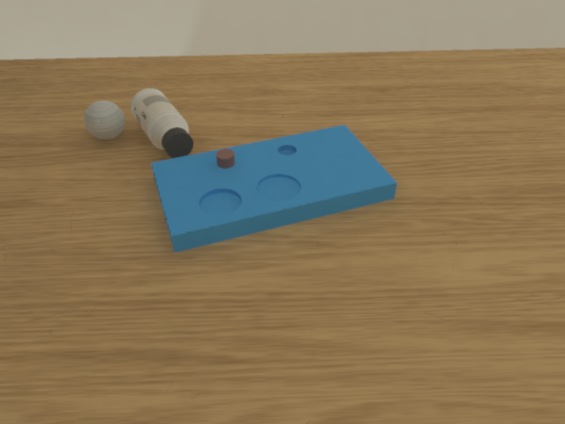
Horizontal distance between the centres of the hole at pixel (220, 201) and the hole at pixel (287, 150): 0.10 m
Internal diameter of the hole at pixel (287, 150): 0.02 m
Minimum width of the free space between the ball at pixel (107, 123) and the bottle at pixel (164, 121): 0.01 m
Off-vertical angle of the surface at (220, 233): 0 degrees
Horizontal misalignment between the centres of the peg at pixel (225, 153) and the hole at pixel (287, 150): 0.06 m
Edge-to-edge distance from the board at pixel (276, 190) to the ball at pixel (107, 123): 0.08 m
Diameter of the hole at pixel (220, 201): 0.04 m
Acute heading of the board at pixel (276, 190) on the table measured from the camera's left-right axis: 20 degrees
